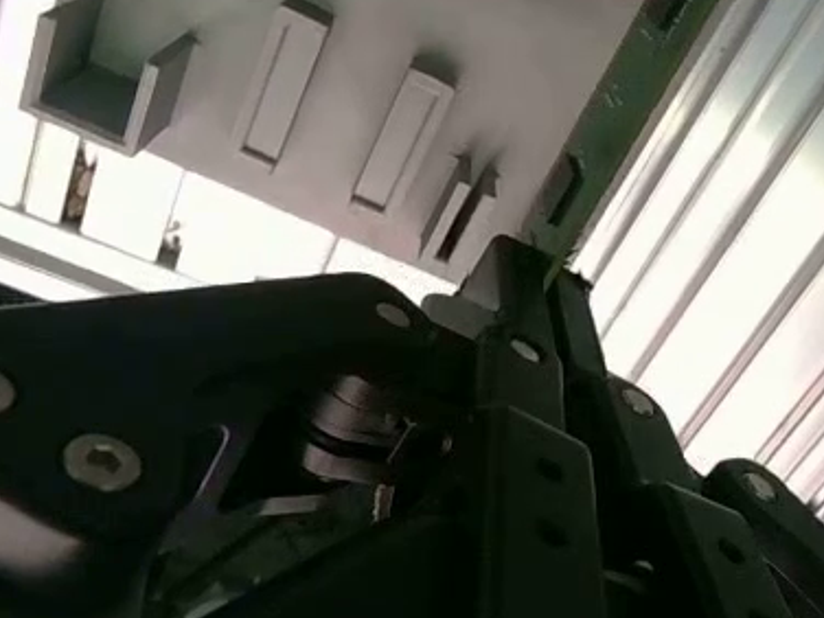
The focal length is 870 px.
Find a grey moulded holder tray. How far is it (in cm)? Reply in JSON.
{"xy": [115, 110], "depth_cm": 29.3}
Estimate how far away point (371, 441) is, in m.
0.112
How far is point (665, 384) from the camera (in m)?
0.384
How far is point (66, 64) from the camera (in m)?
0.286
